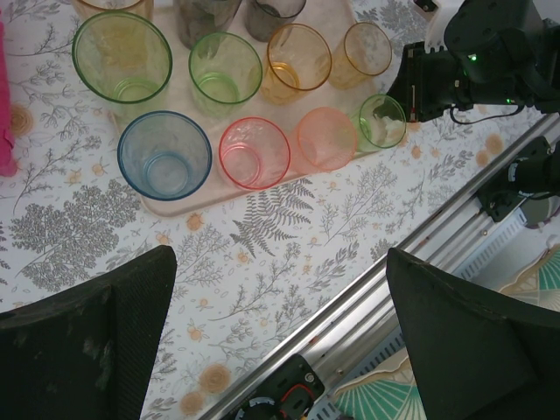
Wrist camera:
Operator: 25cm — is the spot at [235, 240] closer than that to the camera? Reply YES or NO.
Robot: NO.
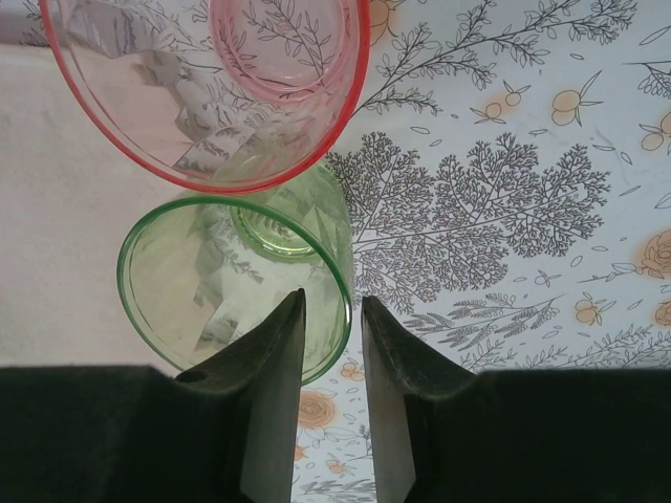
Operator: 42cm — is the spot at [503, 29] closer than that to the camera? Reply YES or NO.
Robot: YES.
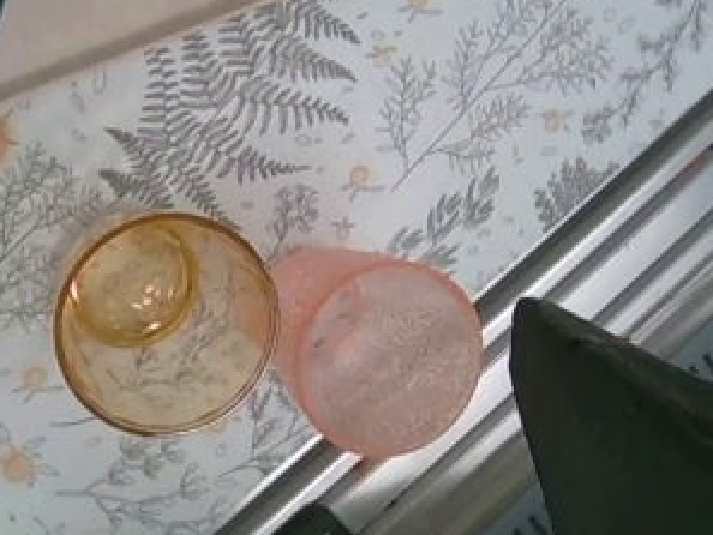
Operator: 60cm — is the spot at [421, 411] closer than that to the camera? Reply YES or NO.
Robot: YES.
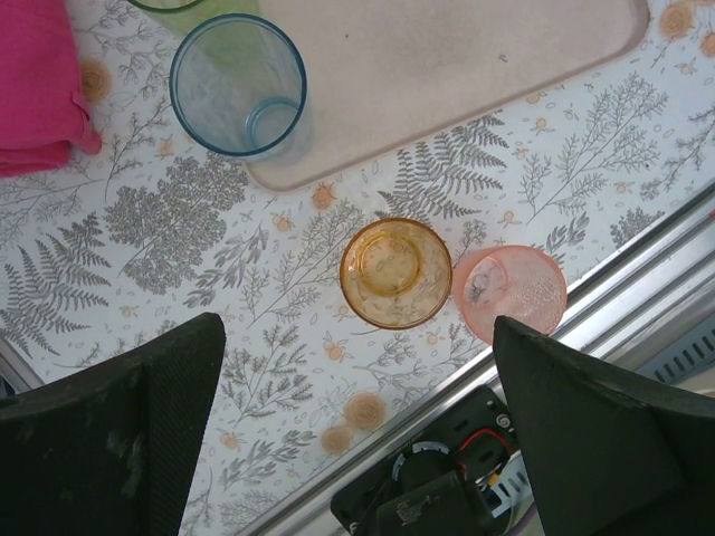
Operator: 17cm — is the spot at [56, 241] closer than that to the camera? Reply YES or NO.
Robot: NO.
